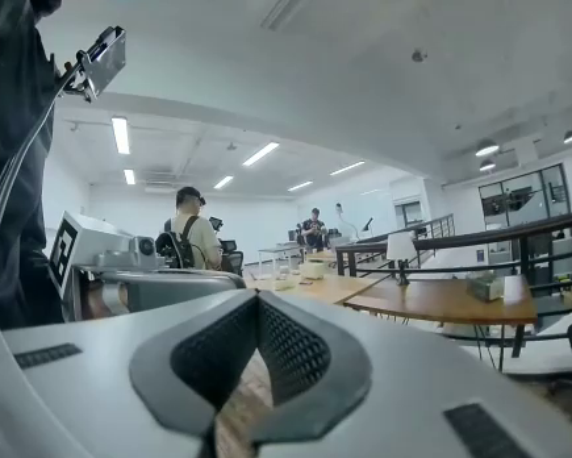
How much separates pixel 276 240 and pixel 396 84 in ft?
18.73

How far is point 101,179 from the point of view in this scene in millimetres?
4435

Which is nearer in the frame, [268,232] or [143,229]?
[143,229]

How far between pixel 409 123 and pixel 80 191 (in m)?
8.53

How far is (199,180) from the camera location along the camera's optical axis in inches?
232.13

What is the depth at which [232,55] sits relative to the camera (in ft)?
4.53

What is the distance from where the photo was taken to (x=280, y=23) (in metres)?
1.47

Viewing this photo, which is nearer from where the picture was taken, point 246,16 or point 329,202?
point 246,16

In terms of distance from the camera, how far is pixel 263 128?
1.68 meters

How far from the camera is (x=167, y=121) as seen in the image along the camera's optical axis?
296.2 cm

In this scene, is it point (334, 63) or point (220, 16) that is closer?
point (220, 16)

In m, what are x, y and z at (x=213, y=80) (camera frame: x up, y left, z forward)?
(1.201, 0.572, 1.272)

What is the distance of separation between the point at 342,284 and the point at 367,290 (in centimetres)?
22.8

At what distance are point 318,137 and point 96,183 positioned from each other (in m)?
6.74

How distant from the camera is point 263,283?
6.201ft

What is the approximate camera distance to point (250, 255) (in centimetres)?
646.0

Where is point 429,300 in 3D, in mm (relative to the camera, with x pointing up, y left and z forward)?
(-424, -811, 1018)

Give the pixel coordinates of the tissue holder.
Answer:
(487, 287)
